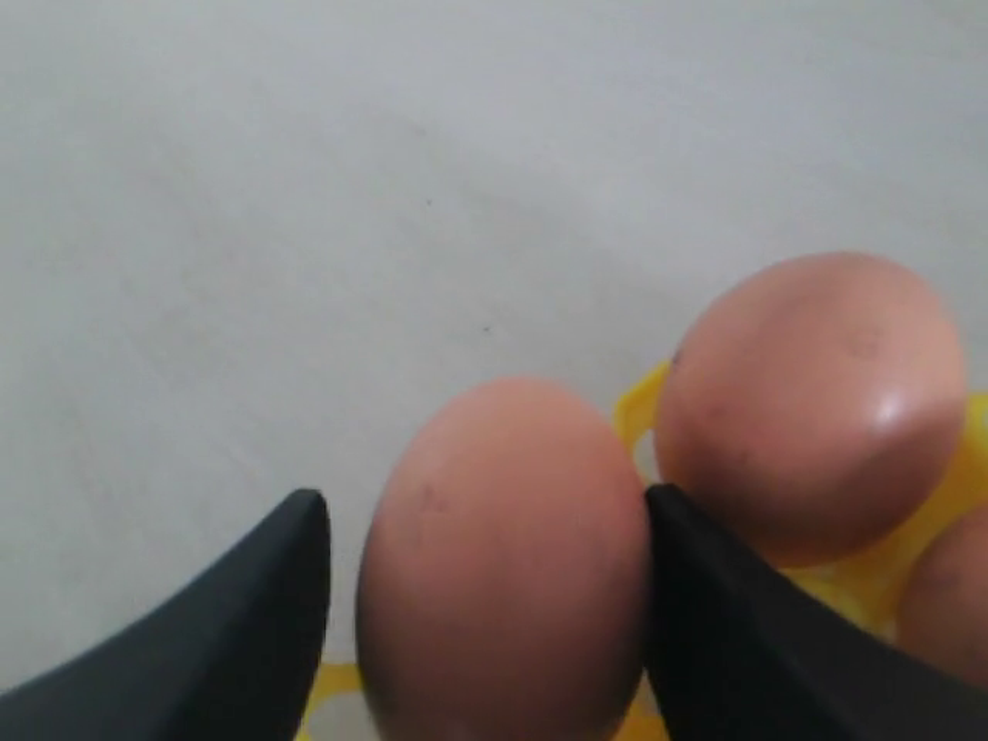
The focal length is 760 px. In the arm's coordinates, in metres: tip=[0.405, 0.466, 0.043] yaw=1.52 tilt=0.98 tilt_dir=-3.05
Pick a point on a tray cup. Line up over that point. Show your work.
Tray cup: pixel (865, 579)
Where the gripper would land: (488, 541)
Offset right in the picture ~ 0.063 m
Offset up in the picture ~ 0.001 m
Picture right, in the arm's axes = (cos(yaw), sin(yaw)) = (cos(1.52), sin(1.52)) = (0.051, 0.999)
Picture up, in the arm's axes = (-sin(yaw), cos(yaw)) = (-0.999, 0.051)
Move = offset right * picture right + offset up * picture up = 0.063 * (0.051, 0.999) + 0.001 * (-0.999, 0.051) = (0.002, 0.063) m
New position = tip + move = (0.405, 0.466) + (0.002, 0.063) = (0.407, 0.529) m
Distance to move = sqrt(0.002**2 + 0.063**2) = 0.063 m
Lined up before moving (within 0.02 m)? 0.063 >= 0.02, so no
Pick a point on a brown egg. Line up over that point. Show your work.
Brown egg: pixel (502, 571)
Where the gripper would land: (488, 541)
Offset right in the picture ~ 0.007 m
Offset up in the picture ~ -0.013 m
Picture right, in the arm's axes = (cos(yaw), sin(yaw)) = (cos(1.52), sin(1.52)) = (0.051, 0.999)
Picture up, in the arm's axes = (-sin(yaw), cos(yaw)) = (-0.999, 0.051)
Move = offset right * picture right + offset up * picture up = 0.007 * (0.051, 0.999) + (-0.013) * (-0.999, 0.051) = (0.013, 0.006) m
New position = tip + move = (0.405, 0.466) + (0.013, 0.006) = (0.418, 0.472) m
Distance to move = sqrt(0.013**2 + 0.006**2) = 0.014 m
Lined up before moving (within 0.02 m)? 0.014 < 0.02, so yes
